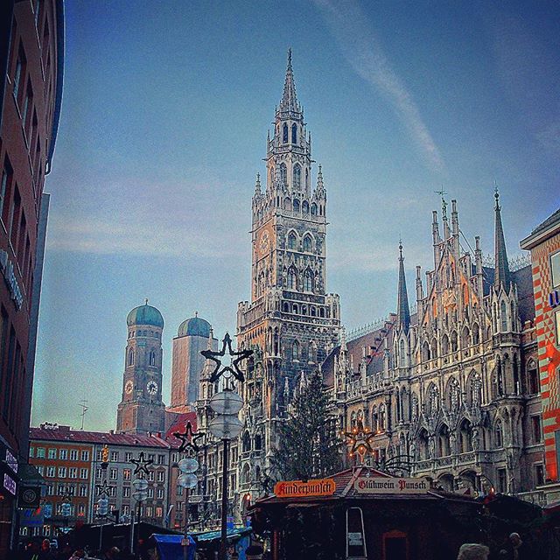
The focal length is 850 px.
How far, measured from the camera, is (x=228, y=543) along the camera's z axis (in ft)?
135

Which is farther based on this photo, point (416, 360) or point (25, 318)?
point (416, 360)

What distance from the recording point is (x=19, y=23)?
73.4ft

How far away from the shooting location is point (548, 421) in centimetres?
4131

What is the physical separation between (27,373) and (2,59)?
3176cm

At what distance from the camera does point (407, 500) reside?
2122cm

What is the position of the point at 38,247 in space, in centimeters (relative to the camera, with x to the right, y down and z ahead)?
(-1303, -177, 4578)

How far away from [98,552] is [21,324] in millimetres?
12337

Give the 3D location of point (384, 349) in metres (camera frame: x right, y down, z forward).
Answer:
(9.48, 6.30, 76.75)

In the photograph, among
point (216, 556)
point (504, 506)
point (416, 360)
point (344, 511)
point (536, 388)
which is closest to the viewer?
point (344, 511)

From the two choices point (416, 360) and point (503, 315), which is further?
point (416, 360)

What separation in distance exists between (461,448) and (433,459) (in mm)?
2868

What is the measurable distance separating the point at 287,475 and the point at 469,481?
17.4 m

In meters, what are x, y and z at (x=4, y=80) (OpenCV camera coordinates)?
(-3.57, -2.58, 10.98)

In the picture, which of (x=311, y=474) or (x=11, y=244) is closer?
(x=11, y=244)

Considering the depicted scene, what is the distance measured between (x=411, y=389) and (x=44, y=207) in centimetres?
3540

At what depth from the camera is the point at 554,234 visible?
135 feet

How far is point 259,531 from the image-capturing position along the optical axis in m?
25.1

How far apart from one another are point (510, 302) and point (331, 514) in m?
41.8

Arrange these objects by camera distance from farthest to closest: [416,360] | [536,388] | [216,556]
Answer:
1. [416,360]
2. [536,388]
3. [216,556]

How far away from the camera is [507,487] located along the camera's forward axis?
57.0 metres

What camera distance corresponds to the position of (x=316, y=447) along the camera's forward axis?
2859 inches

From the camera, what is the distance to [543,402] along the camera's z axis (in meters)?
41.8
